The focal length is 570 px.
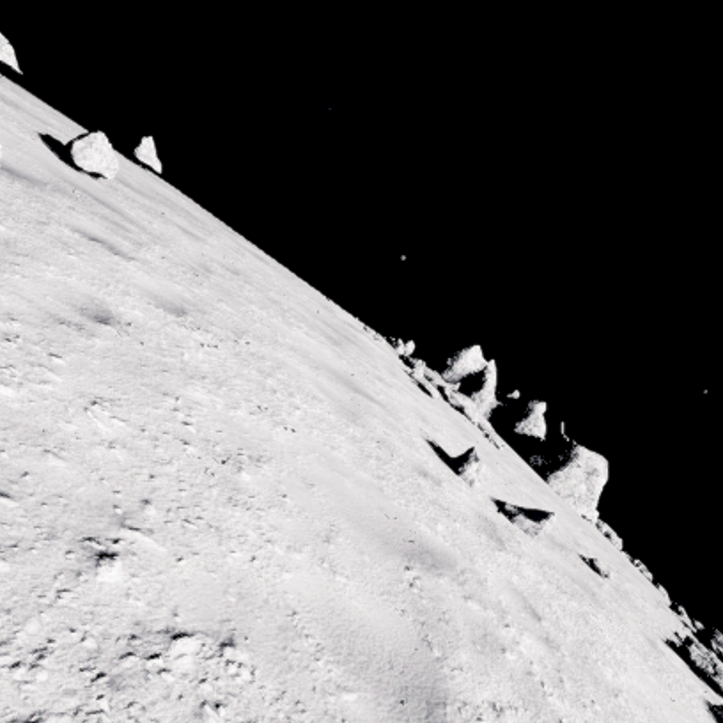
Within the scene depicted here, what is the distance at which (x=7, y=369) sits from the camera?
8.89 feet

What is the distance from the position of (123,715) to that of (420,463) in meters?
5.61

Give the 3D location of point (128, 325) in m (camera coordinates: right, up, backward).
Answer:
(-1.66, 0.23, -4.28)

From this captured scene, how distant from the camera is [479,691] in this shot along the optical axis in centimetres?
280

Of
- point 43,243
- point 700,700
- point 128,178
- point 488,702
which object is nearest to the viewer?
point 488,702

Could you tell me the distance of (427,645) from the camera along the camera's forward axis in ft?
9.44

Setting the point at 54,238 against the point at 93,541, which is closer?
the point at 93,541

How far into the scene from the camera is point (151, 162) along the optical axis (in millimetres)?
14161

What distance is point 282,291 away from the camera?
1172 centimetres

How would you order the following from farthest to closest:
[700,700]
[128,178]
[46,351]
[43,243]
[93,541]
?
[128,178] → [700,700] → [43,243] → [46,351] → [93,541]

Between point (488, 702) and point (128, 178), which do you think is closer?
point (488, 702)

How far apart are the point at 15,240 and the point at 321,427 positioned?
2684 mm

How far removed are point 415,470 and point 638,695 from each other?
121 inches

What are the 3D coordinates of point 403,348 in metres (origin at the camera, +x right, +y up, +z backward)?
(1.61, 0.37, -20.79)

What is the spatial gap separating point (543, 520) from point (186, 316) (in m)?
5.40

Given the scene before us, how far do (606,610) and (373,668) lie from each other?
19.5ft

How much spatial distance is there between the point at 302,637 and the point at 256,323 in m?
5.49

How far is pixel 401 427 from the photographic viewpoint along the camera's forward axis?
26.4ft

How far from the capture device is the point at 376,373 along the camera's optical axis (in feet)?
36.8

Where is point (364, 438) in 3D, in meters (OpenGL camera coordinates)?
(0.05, -0.84, -5.95)

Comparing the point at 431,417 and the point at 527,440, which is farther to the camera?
the point at 527,440

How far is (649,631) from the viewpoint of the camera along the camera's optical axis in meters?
7.81

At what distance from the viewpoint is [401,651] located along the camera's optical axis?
104 inches
